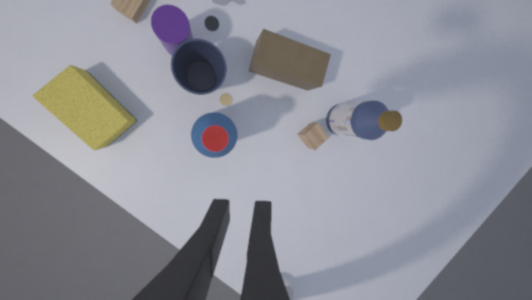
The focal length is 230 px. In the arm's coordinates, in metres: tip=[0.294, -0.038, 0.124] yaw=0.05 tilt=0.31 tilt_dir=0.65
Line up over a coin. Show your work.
Coin: pixel (225, 99)
Spot straight below the gripper: (223, 153)
Offset right in the image: about 0.008 m
Offset up in the image: about 0.078 m
Image right, in the arm's axes = (cos(yaw), sin(yaw)) = (cos(0.05), sin(0.05)) = (0.999, 0.050)
Image up, in the arm's axes = (-sin(yaw), cos(yaw)) = (-0.050, 0.999)
Move = offset right * image right + offset up * image up = 0.008 * (0.999, 0.050) + 0.078 * (-0.050, 0.999) = (0.004, 0.078) m
Goal = tip + move = (0.294, -0.038) + (0.004, 0.078) = (0.298, 0.040) m
Length of the move = sqrt(0.004^2 + 0.078^2) = 0.078 m
Lined up to begin with (within 0.02 m)? 0.078 >= 0.02, so no
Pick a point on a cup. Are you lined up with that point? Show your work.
Cup: pixel (199, 67)
Spot straight below the gripper: (223, 153)
Offset right in the image: about -0.037 m
Offset up in the image: about 0.130 m
Image right, in the arm's axes = (cos(yaw), sin(yaw)) = (cos(0.05), sin(0.05)) = (0.999, 0.050)
Image up, in the arm's axes = (-sin(yaw), cos(yaw)) = (-0.050, 0.999)
Move = offset right * image right + offset up * image up = -0.037 * (0.999, 0.050) + 0.130 * (-0.050, 0.999) = (-0.043, 0.128) m
Goal = tip + move = (0.294, -0.038) + (-0.043, 0.128) = (0.251, 0.090) m
Length of the move = sqrt((-0.043)^2 + 0.128^2) = 0.135 m
Lined up (within 0.02 m)? 0.135 >= 0.02, so no
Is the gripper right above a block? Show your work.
Block: pixel (312, 136)
Spot straight below the gripper: (223, 153)
Offset right in the image: about 0.164 m
Offset up in the image: about 0.018 m
Image right, in the arm's axes = (cos(yaw), sin(yaw)) = (cos(0.05), sin(0.05)) = (0.999, 0.050)
Image up, in the arm's axes = (-sin(yaw), cos(yaw)) = (-0.050, 0.999)
Move = offset right * image right + offset up * image up = 0.164 * (0.999, 0.050) + 0.018 * (-0.050, 0.999) = (0.163, 0.026) m
Goal = tip + move = (0.294, -0.038) + (0.163, 0.026) = (0.457, -0.012) m
Length of the move = sqrt(0.163^2 + 0.026^2) = 0.165 m
Lined up (within 0.02 m)? 0.165 >= 0.02, so no
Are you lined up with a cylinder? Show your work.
Cylinder: pixel (170, 27)
Spot straight below the gripper: (223, 153)
Offset right in the image: about -0.068 m
Offset up in the image: about 0.163 m
Image right, in the arm's axes = (cos(yaw), sin(yaw)) = (cos(0.05), sin(0.05)) = (0.999, 0.050)
Image up, in the arm's axes = (-sin(yaw), cos(yaw)) = (-0.050, 0.999)
Move = offset right * image right + offset up * image up = -0.068 * (0.999, 0.050) + 0.163 * (-0.050, 0.999) = (-0.076, 0.159) m
Goal = tip + move = (0.294, -0.038) + (-0.076, 0.159) = (0.218, 0.121) m
Length of the move = sqrt((-0.076)^2 + 0.159^2) = 0.176 m
Lined up (within 0.02 m)? 0.176 >= 0.02, so no
